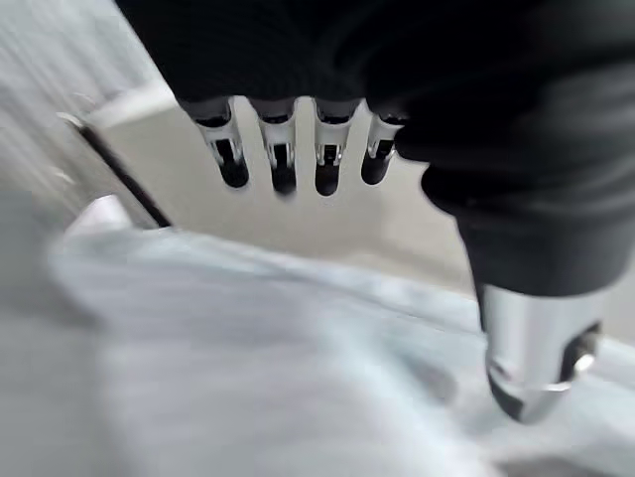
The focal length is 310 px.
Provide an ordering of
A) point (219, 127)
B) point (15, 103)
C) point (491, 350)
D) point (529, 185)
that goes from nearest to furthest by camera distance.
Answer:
point (529, 185) → point (491, 350) → point (219, 127) → point (15, 103)

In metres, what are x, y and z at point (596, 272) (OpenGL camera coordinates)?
(0.056, -0.003, -0.064)

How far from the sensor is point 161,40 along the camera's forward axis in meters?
0.084

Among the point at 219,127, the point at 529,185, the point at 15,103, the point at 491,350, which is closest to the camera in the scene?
the point at 529,185

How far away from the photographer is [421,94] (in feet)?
0.200

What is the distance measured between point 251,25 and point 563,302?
9.5cm

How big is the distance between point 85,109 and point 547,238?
79.1 cm

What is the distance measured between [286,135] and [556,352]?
0.515 feet

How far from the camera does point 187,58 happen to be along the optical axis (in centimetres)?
8.8

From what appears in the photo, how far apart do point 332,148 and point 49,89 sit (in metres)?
0.668

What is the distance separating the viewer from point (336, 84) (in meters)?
0.079

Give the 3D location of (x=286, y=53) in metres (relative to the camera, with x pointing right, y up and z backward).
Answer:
(-0.010, 0.051, -0.078)

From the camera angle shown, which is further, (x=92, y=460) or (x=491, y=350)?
(x=92, y=460)

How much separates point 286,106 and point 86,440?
0.678 feet

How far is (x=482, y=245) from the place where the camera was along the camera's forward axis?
6.9 cm

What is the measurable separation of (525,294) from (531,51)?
4.5 centimetres

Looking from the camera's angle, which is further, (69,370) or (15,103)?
(15,103)

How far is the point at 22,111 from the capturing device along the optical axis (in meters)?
0.532

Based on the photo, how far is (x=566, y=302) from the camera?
65mm

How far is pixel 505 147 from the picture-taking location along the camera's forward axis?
0.190 ft

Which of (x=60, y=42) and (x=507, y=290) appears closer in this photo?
(x=507, y=290)

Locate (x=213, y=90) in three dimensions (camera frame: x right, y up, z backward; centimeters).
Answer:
(-3.6, 5.3, -10.0)

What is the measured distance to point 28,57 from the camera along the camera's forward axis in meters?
0.528
